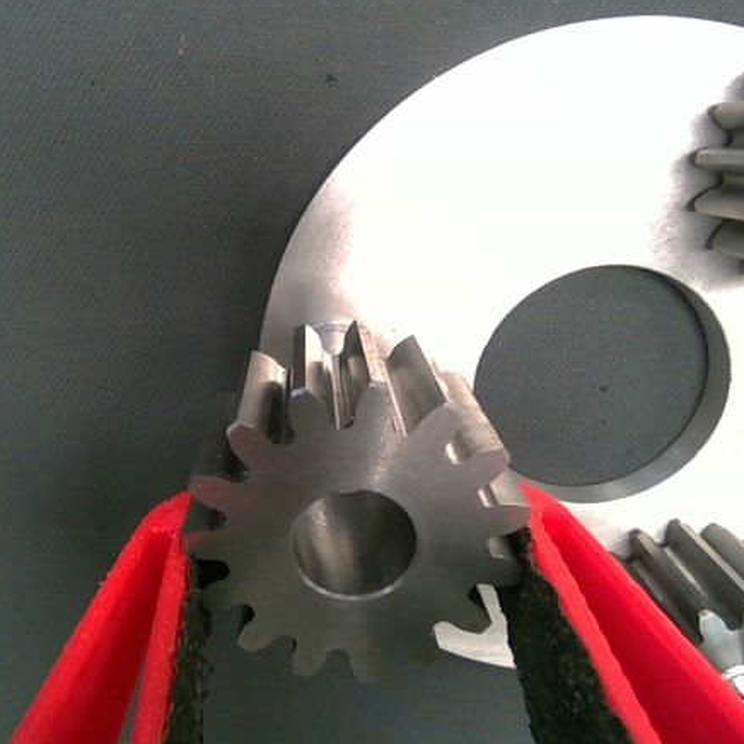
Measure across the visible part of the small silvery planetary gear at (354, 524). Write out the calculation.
True span: about 4.6 cm
Edge pixels: (267, 355), (425, 660)
Span in pixels = sqrt((425 - 267)^2 + (660 - 355)^2) = 343 px
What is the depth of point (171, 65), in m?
0.12
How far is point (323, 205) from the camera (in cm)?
12.3
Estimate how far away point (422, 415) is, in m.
0.08
